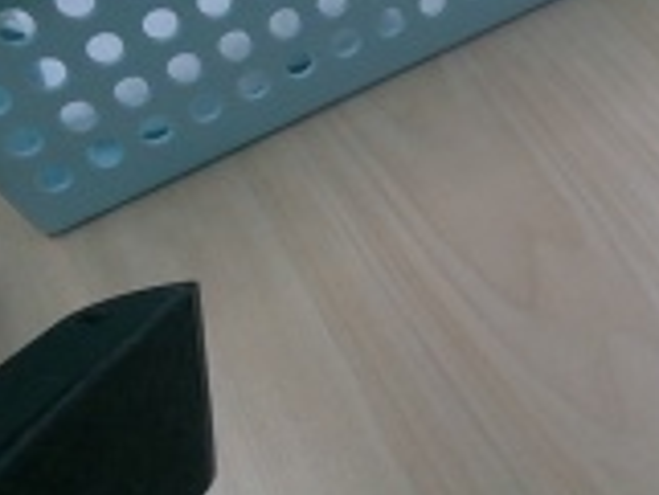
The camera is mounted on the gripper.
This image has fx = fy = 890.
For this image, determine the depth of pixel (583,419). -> approx. 208 mm
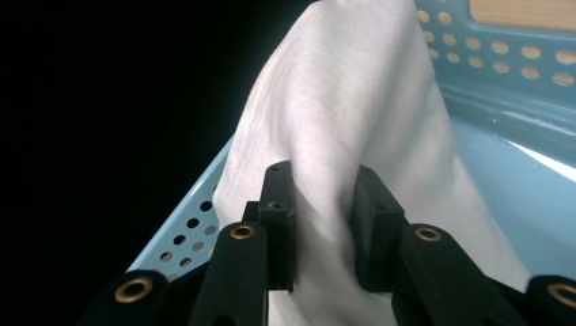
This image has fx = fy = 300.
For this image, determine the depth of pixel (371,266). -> approx. 74 mm
